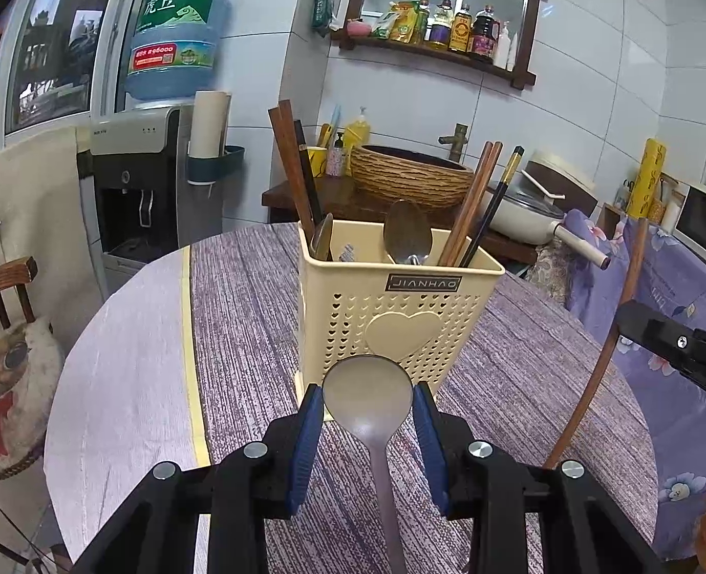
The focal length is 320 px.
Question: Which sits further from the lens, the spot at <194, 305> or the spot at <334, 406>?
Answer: the spot at <194, 305>

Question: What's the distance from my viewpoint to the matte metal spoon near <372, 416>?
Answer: 11.3 centimeters

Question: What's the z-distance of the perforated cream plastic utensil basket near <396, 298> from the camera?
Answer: 19.6 centimeters

